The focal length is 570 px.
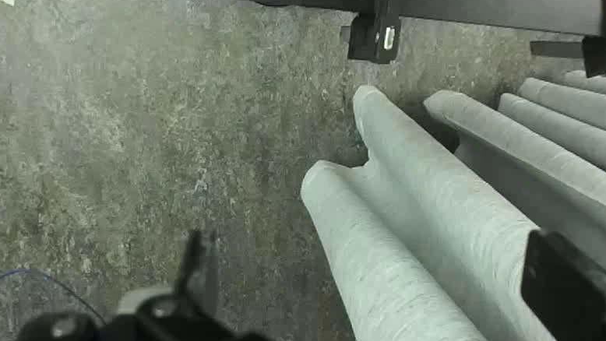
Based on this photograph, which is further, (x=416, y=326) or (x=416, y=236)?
(x=416, y=236)

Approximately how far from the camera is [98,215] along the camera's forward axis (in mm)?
1784

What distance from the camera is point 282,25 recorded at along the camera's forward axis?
1.679 metres

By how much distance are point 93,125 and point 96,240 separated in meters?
0.374

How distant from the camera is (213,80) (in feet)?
5.589

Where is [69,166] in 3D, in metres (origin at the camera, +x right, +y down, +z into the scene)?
(-0.734, -0.011, 1.746)

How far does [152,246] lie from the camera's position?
5.948 feet

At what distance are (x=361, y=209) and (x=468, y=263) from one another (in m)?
0.339

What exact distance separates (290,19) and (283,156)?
40.5 centimetres

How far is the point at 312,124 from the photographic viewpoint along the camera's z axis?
1.737 m

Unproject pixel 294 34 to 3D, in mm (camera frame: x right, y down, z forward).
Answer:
(-29, -399, 1685)

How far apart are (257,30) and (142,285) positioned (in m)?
0.898

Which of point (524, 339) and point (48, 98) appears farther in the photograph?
point (48, 98)

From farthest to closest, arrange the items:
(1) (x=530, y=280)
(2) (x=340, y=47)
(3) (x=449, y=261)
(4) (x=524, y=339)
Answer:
(2) (x=340, y=47)
(3) (x=449, y=261)
(4) (x=524, y=339)
(1) (x=530, y=280)

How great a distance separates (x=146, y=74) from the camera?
169.3cm

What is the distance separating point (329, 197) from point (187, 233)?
84.1 cm

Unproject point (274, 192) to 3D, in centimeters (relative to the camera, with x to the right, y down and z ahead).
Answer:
(-9.1, 6.9, 178.0)

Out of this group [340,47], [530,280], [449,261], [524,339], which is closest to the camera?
[530,280]

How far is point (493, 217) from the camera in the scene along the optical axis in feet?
2.103

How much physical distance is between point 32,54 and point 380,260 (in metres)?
1.367

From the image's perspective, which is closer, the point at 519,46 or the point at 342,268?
the point at 342,268

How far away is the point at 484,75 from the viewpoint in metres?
1.715

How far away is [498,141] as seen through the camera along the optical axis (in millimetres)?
1069
